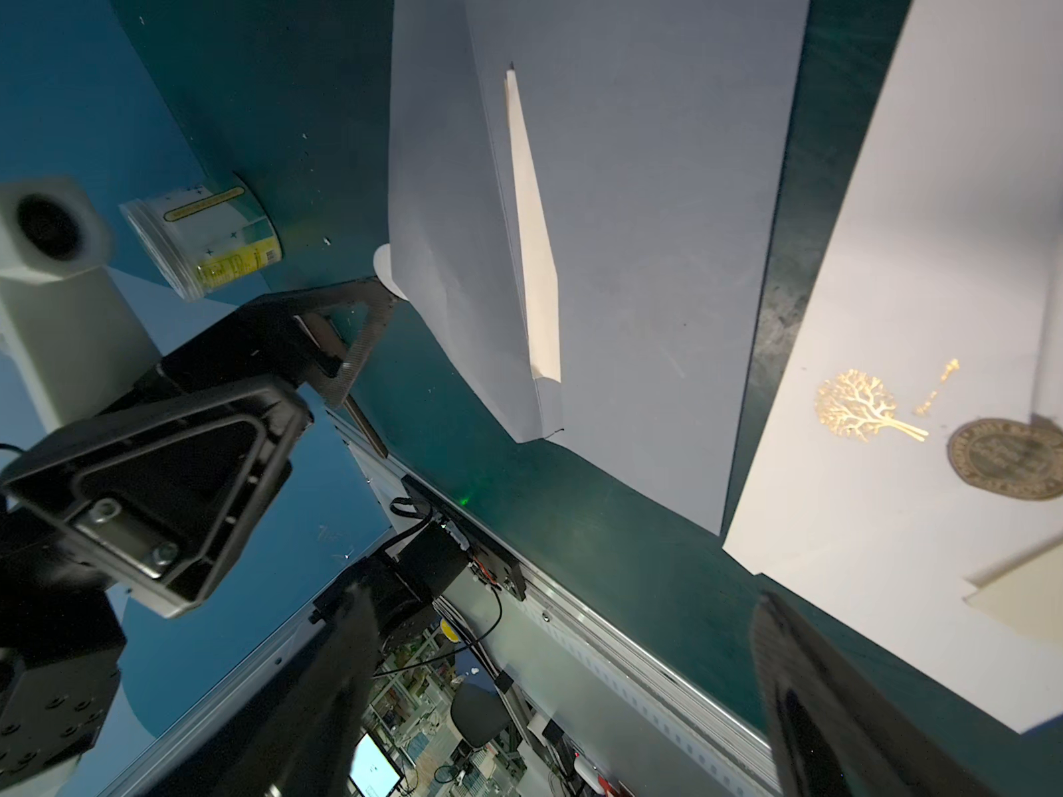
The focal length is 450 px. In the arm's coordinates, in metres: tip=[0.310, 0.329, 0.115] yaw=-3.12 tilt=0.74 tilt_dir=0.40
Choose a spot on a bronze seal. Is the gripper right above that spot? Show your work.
Bronze seal: pixel (1016, 460)
Spot straight below the gripper: (752, 368)
Error right in the picture ≈ 0.068 m
Error up in the picture ≈ 0.009 m (measured parallel to the ground, though from here the point appears below the landing spot)
Picture right, in the arm's axes = (cos(yaw), sin(yaw)) = (cos(-3.12), sin(-3.12)) = (-1.000, -0.022)
Picture up, in the arm's axes = (-sin(yaw), cos(yaw)) = (0.022, -1.000)
Move = error right × picture right + error up × picture up = 0.068 × (-1.000, -0.022) + 0.009 × (0.022, -1.000) = (-0.068, -0.010) m
Goal = tip + move = (0.310, 0.329) + (-0.068, -0.010) = (0.242, 0.319) m
Length of the move = √((-0.068)² + (-0.010)²) = 0.069 m
Lined up (within 0.02 m)? 0.069 ≥ 0.02, so no
